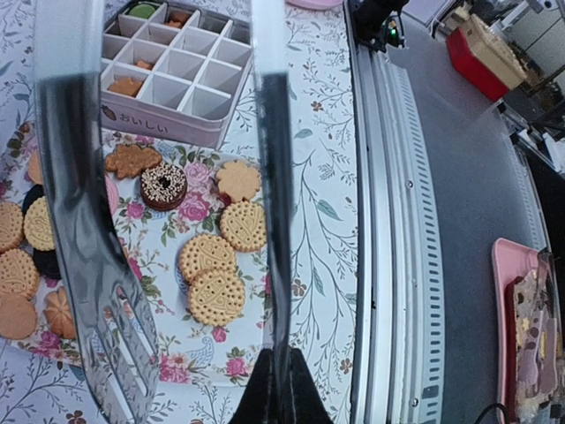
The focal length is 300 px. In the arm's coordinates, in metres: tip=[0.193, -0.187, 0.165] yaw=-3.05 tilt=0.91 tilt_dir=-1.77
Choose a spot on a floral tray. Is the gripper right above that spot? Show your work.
Floral tray: at (216, 355)
Spot straight below the gripper: (216, 342)
Gap right in the picture ~ 0.000 m
Gap up in the picture ~ -0.012 m
Picture right, in the arm's axes = (cos(yaw), sin(yaw)) = (cos(-3.05), sin(-3.05)) = (-0.996, -0.091)
Picture up, in the arm's axes = (-sin(yaw), cos(yaw)) = (0.091, -0.996)
Move = gap right * picture right + gap up * picture up = 0.000 * (-0.996, -0.091) + (-0.012) * (0.091, -0.996) = (-0.001, 0.012) m
New position = tip + move = (0.193, -0.187) + (-0.001, 0.012) = (0.192, -0.175) m
Distance to move = sqrt((-0.001)**2 + 0.012**2) = 0.012 m
Lined up (within 0.02 m)? 0.012 < 0.02, so yes
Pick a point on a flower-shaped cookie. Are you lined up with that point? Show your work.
Flower-shaped cookie: at (238, 178)
Spot straight below the gripper: (216, 342)
Gap right in the picture ~ 0.011 m
Gap up in the picture ~ 0.149 m
Picture right, in the arm's axes = (cos(yaw), sin(yaw)) = (cos(-3.05), sin(-3.05)) = (-0.996, -0.091)
Picture up, in the arm's axes = (-sin(yaw), cos(yaw)) = (0.091, -0.996)
Move = gap right * picture right + gap up * picture up = 0.011 * (-0.996, -0.091) + 0.149 * (0.091, -0.996) = (0.003, -0.149) m
New position = tip + move = (0.193, -0.187) + (0.003, -0.149) = (0.196, -0.336) m
Distance to move = sqrt(0.003**2 + (-0.149)**2) = 0.149 m
Lined up (within 0.02 m)? 0.149 >= 0.02, so no
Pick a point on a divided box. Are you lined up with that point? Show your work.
Divided box: at (187, 97)
Spot straight below the gripper: (216, 342)
Gap right in the picture ~ -0.051 m
Gap up in the picture ~ 0.208 m
Picture right, in the arm's axes = (cos(yaw), sin(yaw)) = (cos(-3.05), sin(-3.05)) = (-0.996, -0.091)
Picture up, in the arm's axes = (-sin(yaw), cos(yaw)) = (0.091, -0.996)
Move = gap right * picture right + gap up * picture up = -0.051 * (-0.996, -0.091) + 0.208 * (0.091, -0.996) = (0.070, -0.203) m
New position = tip + move = (0.193, -0.187) + (0.070, -0.203) = (0.263, -0.390) m
Distance to move = sqrt(0.070**2 + (-0.203)**2) = 0.215 m
Lined up (within 0.02 m)? 0.215 >= 0.02, so no
